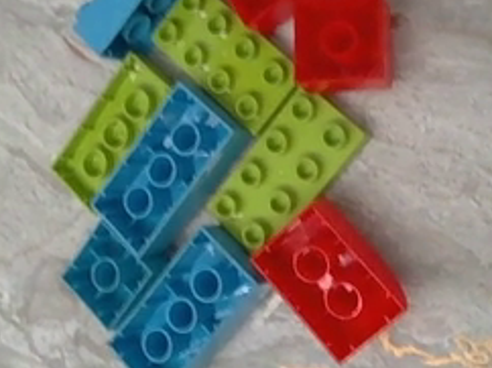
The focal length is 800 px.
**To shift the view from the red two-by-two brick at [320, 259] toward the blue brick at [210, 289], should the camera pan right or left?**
left

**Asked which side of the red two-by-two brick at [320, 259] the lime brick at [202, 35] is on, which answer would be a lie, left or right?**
right

